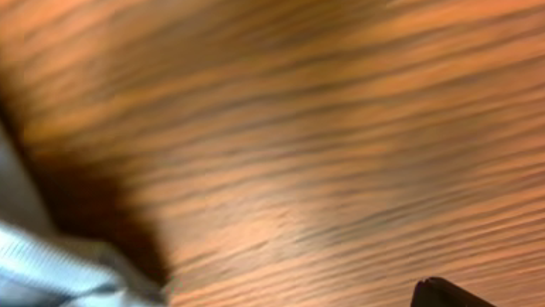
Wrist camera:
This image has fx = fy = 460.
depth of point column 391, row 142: 16.6 centimeters
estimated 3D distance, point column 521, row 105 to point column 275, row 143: 8.0 centimeters
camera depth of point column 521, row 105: 16.2 centimeters
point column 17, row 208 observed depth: 15.9 centimeters
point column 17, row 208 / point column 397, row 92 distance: 14.0 centimeters
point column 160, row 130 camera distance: 16.0 centimeters
